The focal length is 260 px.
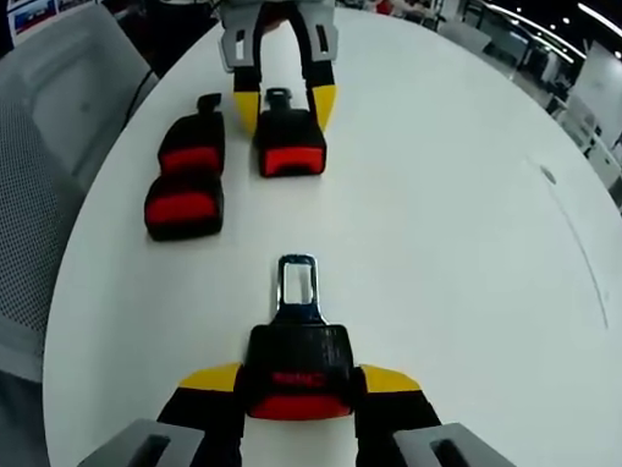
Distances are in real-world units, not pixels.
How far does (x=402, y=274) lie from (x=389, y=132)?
17.0 centimetres

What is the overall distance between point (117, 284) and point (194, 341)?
2.82 inches

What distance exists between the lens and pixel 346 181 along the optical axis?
0.211m

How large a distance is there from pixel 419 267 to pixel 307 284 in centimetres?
8.3

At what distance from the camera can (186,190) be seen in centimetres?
15.0

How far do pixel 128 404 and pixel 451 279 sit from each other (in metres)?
0.231

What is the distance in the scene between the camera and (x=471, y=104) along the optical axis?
382 mm

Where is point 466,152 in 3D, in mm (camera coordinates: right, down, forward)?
(194, -101, 272)

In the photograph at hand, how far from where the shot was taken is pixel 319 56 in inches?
7.42

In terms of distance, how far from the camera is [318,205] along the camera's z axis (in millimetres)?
194

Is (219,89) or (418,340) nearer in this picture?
(418,340)

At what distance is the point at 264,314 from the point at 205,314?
0.116 feet

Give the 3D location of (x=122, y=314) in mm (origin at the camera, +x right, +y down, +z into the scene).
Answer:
(-120, 52, 129)

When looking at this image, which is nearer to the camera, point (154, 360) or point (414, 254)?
point (154, 360)

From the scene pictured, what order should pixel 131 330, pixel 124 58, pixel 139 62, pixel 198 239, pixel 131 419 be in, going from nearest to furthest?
pixel 131 419
pixel 131 330
pixel 198 239
pixel 124 58
pixel 139 62

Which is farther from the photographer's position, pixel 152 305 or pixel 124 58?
pixel 124 58

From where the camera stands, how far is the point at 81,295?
0.422 feet

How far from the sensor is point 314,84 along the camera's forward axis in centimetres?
20.1

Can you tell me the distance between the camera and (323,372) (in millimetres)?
101

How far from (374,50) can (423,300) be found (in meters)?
0.560

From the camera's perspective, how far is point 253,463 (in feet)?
0.312

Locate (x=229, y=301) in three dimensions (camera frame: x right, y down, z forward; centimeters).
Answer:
(-4.8, 4.0, 14.6)

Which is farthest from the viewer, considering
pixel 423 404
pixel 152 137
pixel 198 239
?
pixel 152 137
